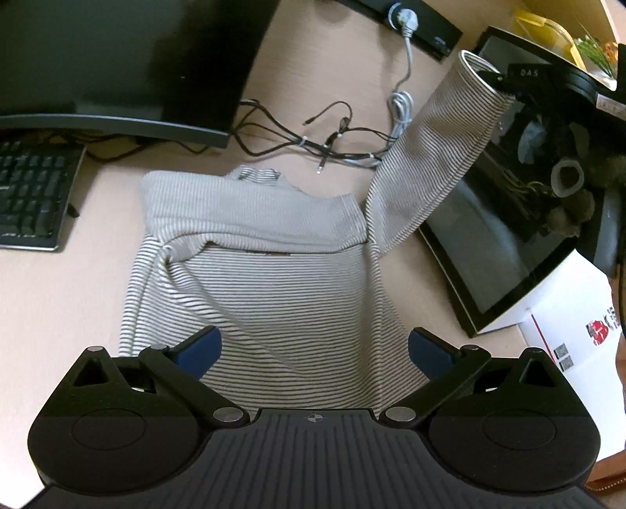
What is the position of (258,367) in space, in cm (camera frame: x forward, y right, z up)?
(21.7, -4.1, -8.7)

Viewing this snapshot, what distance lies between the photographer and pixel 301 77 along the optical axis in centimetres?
42.5

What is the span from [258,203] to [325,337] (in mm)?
171

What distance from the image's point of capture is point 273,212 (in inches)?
13.73

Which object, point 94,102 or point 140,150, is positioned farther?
point 140,150

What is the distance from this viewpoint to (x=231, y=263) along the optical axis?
28.1cm

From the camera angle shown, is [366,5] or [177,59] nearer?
[177,59]

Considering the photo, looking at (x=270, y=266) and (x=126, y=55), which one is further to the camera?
(x=270, y=266)

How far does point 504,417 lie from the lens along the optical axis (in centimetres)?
5.0

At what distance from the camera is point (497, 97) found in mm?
171

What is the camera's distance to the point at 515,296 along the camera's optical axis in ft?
1.036

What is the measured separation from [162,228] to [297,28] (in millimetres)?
361

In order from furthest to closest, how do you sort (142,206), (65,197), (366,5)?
(366,5) > (142,206) > (65,197)

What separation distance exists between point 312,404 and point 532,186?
1.210 feet

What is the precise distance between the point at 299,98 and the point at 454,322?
43.1 centimetres

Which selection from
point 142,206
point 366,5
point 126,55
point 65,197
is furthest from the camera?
point 366,5

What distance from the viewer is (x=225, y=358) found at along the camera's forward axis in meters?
0.212

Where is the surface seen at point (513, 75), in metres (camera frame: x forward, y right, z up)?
(0.156, 0.156, 0.139)

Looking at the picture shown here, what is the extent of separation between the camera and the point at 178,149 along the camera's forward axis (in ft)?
1.259

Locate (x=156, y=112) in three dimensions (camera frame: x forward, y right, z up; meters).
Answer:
(0.230, -0.146, 0.135)

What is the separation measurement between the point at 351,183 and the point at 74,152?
1.467 ft

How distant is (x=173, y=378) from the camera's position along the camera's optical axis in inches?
2.89

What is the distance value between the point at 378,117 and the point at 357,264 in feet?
1.104
